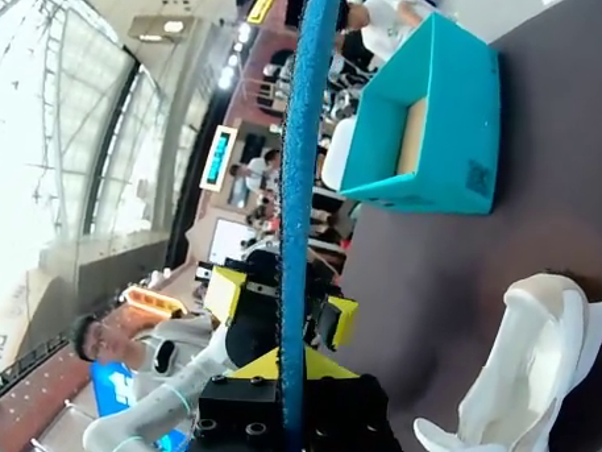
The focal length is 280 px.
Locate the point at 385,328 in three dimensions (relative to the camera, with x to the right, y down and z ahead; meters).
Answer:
(0.179, 0.213, 0.537)

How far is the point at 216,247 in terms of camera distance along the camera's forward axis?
7092mm

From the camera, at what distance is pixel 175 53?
202.57 inches

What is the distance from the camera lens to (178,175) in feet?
22.926

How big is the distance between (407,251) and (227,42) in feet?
23.427

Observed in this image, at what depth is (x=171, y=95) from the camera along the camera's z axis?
18.744ft

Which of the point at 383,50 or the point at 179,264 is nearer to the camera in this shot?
the point at 383,50

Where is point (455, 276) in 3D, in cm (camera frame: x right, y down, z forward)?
(23.8, 7.3, 37.6)

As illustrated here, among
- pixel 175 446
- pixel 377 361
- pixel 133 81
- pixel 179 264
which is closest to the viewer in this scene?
pixel 377 361

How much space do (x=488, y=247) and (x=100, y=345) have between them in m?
1.195

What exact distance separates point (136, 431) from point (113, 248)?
21.313 ft

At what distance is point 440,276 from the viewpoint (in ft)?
1.360

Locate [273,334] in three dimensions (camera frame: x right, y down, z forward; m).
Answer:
(-0.024, 0.094, 0.230)

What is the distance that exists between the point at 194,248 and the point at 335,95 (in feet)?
17.586

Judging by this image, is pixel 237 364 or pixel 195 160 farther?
pixel 195 160

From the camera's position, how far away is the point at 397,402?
39.8cm

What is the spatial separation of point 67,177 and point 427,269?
19.564ft

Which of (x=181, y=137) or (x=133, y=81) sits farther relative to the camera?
(x=181, y=137)

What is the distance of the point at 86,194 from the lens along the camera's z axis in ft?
14.770

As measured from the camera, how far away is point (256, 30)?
17.858 ft

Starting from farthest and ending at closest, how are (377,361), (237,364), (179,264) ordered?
(179,264) → (377,361) → (237,364)

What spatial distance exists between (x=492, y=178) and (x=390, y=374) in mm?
387

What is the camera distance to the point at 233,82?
6352 mm
